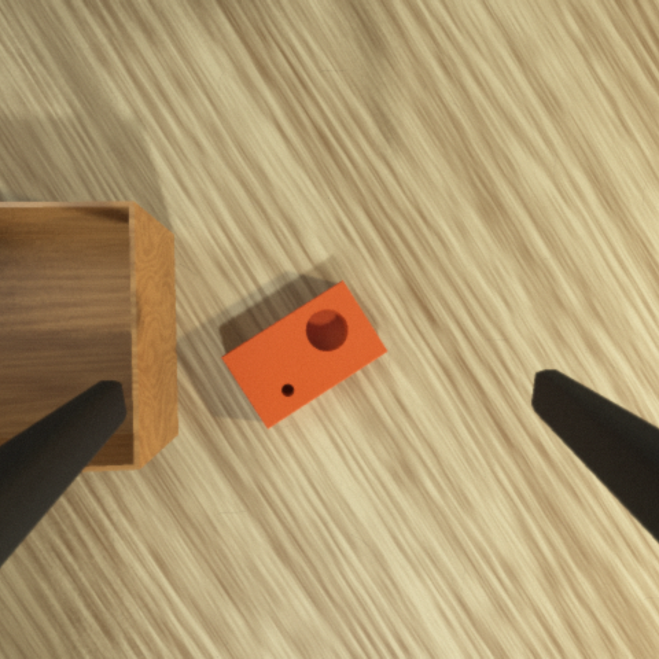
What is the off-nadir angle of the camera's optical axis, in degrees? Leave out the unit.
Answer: 5
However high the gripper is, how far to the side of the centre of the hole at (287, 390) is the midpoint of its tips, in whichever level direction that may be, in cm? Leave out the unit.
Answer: 1.5
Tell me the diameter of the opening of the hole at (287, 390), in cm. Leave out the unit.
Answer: 0.6
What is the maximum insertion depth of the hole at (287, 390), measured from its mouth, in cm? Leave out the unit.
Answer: 1.0
